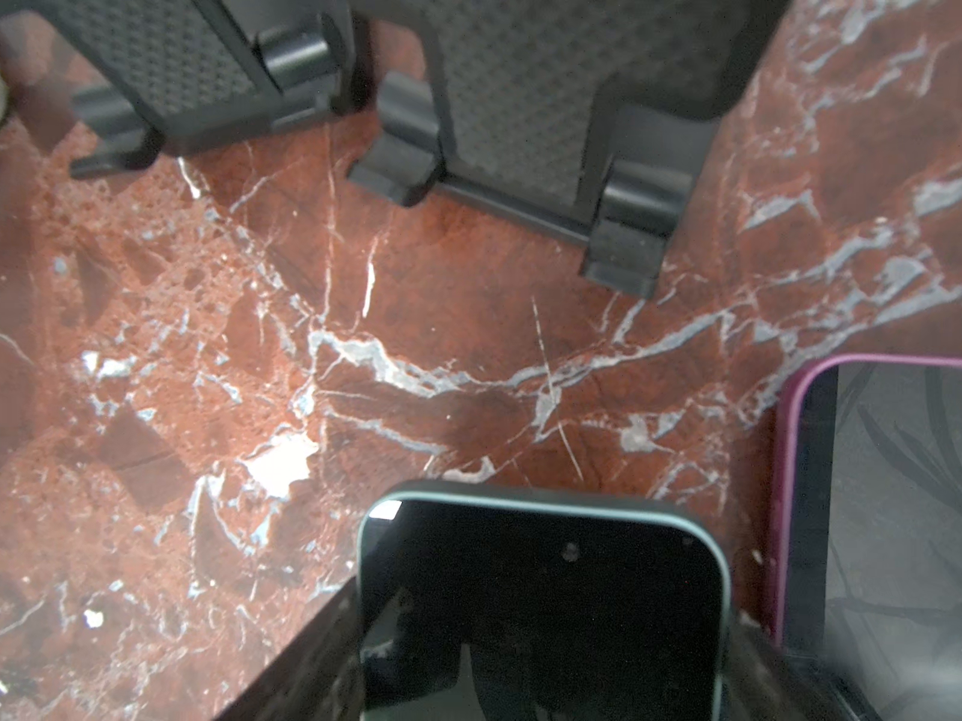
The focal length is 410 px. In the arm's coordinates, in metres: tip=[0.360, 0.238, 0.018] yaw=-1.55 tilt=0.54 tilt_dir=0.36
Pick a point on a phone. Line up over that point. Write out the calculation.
Phone: at (941, 581)
Going straight down, the gripper lands at: (525, 577)
Error right in the picture ≈ 0.088 m
Error up in the picture ≈ 0.008 m
Picture right, in the arm's axes = (cos(yaw), sin(yaw)) = (cos(-1.55), sin(-1.55)) = (0.021, -1.000)
Picture up, in the arm's axes = (-sin(yaw), cos(yaw)) = (1.000, 0.021)
Move = error right × picture right + error up × picture up = 0.088 × (0.021, -1.000) + 0.008 × (1.000, 0.021) = (0.010, -0.088) m
Target = tip + move = (0.360, 0.238) + (0.010, -0.088) = (0.370, 0.150) m
Length of the move = √(0.010² + (-0.088)²) = 0.089 m
Already lined up (within 0.02 m)? 0.089 ≥ 0.02, so no
